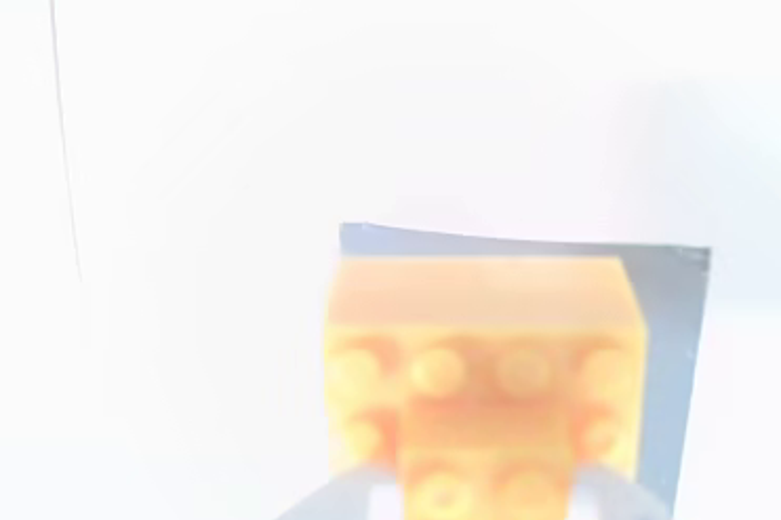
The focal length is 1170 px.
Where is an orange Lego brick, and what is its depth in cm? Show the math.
Pixel: (483, 377)
Opposite edges: (327, 410), (638, 410)
Size in pixels = 638 - 327 = 311 px
True size ≈ 3.3 cm
Depth = focal length × true size / size in pixels = 1170 × 3.3 / 311 = 12.4 cm
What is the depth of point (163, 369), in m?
0.174
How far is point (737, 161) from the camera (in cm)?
15.0
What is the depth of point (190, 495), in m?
0.183
